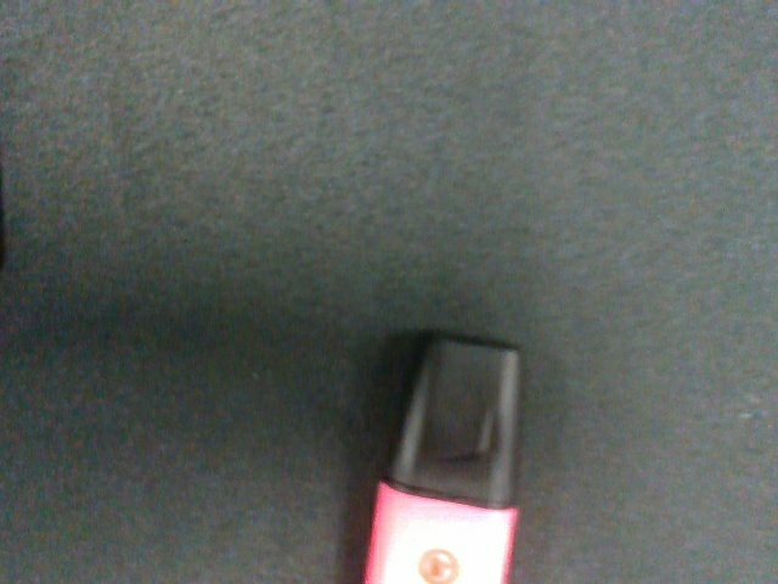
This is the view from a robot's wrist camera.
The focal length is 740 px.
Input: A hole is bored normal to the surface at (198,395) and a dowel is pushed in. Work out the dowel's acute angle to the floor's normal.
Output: about 0 degrees
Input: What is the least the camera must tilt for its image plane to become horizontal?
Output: about 1 degree
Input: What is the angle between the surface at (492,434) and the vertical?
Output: about 85 degrees
